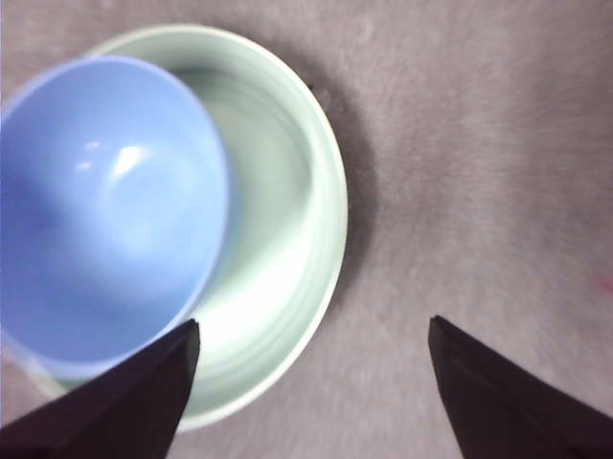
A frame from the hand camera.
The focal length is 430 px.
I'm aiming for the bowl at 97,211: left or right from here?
left
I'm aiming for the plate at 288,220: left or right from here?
left
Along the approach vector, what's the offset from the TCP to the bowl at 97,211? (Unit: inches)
5.1
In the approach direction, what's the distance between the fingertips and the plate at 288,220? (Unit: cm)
10.3
